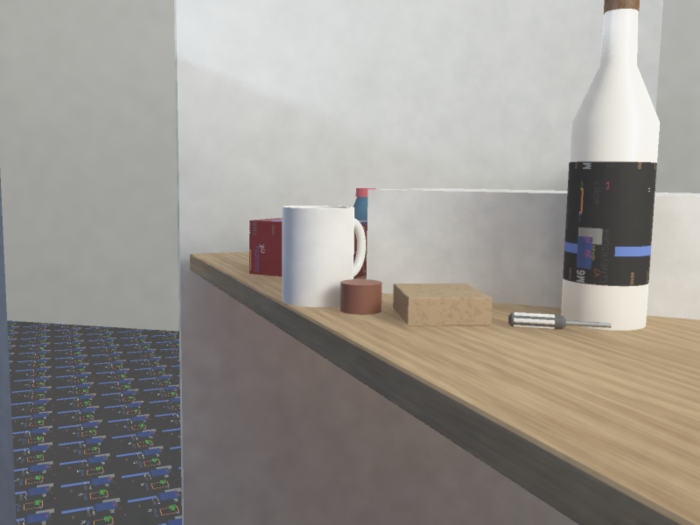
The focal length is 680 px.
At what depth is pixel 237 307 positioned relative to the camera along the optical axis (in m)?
1.268

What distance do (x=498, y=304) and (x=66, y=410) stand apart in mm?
2222

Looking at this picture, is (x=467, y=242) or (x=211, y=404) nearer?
(x=467, y=242)

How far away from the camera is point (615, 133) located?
1.940ft

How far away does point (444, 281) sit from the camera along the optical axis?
76.4cm

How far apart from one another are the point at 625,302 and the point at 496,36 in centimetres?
96.8

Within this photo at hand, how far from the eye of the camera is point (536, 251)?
28.33 inches

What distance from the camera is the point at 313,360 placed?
1343mm

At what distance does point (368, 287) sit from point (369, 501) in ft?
2.986

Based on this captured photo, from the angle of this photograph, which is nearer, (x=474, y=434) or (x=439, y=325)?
(x=474, y=434)

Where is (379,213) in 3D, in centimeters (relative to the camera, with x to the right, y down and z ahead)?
(3.4, -5.7, 78.6)

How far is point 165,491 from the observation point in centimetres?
189.0

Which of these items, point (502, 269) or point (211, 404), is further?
point (211, 404)

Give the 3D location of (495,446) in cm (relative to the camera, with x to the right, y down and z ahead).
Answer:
(8.1, 10.2, 37.7)

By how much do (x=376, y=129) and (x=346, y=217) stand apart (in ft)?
2.219

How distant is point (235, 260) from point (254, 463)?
1.487 ft

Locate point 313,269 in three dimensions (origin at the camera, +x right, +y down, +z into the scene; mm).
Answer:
(-37, 8, 695)

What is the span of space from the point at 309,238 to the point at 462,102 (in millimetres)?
831

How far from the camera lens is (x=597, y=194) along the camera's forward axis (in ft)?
1.979

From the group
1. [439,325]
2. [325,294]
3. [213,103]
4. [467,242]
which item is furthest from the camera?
[213,103]

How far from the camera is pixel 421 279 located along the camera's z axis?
0.774 m

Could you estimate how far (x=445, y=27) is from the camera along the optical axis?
1.377m

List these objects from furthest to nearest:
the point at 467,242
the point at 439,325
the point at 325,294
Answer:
the point at 467,242
the point at 325,294
the point at 439,325
